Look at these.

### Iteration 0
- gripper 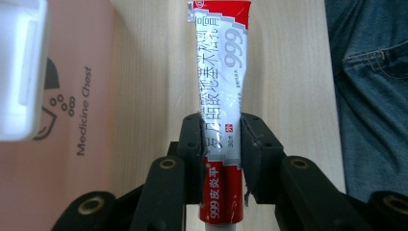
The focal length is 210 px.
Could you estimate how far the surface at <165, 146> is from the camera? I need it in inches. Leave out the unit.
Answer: 6.1
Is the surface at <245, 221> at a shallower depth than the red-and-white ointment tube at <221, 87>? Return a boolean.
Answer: False

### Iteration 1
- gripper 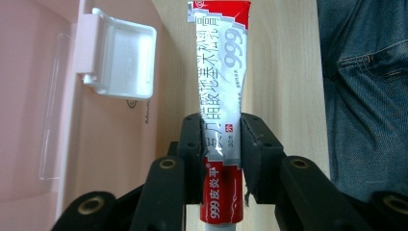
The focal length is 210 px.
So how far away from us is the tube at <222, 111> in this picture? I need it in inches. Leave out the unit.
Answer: 3.3
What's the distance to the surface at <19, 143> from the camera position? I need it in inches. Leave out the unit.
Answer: 8.8

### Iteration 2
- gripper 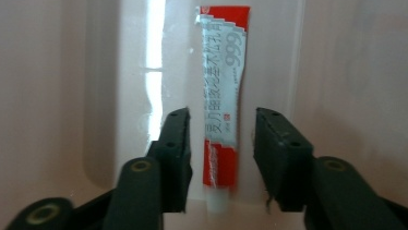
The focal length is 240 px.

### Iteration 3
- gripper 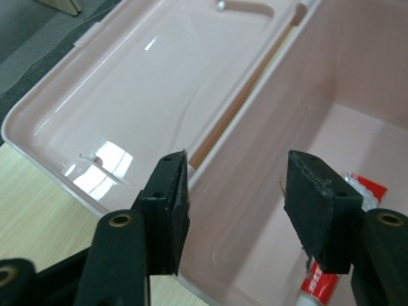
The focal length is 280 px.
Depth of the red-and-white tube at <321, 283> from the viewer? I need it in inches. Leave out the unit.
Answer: 7.4
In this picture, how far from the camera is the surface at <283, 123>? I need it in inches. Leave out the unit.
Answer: 10.3
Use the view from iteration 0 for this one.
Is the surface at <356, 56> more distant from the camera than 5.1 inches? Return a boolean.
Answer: True
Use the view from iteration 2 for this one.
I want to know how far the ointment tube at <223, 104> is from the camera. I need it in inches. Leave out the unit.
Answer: 6.2
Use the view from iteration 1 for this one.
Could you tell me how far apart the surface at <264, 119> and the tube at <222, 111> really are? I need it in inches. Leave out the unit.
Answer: 5.4
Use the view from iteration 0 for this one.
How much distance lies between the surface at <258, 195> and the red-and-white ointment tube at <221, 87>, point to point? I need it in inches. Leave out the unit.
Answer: 1.7
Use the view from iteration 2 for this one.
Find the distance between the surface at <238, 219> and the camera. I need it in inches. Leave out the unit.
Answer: 6.6
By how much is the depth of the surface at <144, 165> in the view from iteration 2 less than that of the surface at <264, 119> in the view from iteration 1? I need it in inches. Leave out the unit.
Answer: 5.5
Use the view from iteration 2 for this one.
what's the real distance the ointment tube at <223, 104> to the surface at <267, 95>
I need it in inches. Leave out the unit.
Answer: 1.2
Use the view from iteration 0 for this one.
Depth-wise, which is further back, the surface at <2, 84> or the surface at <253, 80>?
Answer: surface at <253, 80>
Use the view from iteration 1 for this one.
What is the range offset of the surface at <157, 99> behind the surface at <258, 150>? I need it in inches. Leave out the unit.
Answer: 5.9
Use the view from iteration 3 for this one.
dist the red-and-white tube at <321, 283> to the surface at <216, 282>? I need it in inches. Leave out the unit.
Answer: 3.1
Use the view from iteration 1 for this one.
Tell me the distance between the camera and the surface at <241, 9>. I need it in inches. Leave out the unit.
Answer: 3.6
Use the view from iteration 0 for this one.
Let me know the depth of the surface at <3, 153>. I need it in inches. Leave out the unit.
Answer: 3.1
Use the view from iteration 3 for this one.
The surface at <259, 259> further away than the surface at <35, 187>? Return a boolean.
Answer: False
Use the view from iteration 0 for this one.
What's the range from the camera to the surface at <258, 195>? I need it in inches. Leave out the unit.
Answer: 2.6
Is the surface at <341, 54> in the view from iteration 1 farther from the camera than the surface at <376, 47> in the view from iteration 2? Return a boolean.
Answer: True
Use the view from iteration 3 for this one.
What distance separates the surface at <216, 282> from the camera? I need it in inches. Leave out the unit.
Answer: 8.6
